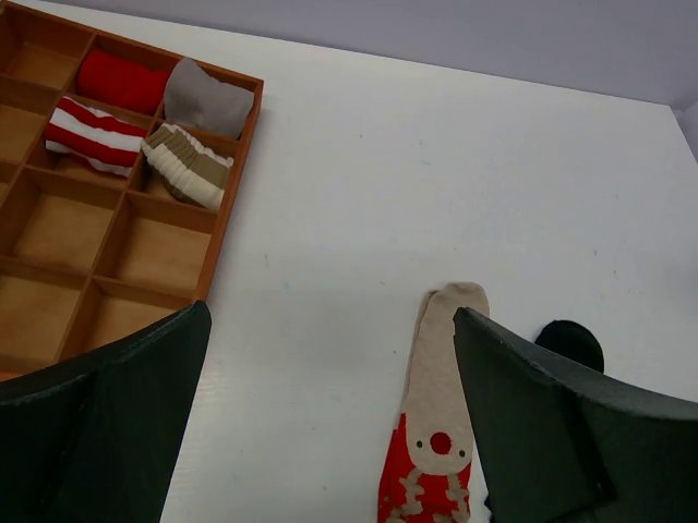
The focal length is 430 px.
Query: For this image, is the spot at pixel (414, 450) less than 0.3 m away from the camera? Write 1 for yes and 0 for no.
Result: 0
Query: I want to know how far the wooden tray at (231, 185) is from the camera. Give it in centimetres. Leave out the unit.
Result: 40.9
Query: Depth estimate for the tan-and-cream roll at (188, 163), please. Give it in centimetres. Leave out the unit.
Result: 40.1
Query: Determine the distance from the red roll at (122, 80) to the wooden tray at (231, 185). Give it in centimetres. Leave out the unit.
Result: 15.8
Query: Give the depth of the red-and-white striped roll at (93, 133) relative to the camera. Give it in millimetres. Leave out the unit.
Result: 390
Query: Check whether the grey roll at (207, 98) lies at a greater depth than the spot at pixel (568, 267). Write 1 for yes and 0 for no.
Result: 0
